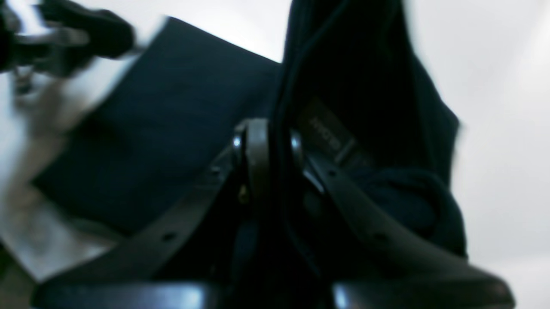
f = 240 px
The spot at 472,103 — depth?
229 mm.
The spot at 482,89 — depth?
235 mm.
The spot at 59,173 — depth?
192 mm.
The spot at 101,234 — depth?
176 mm.
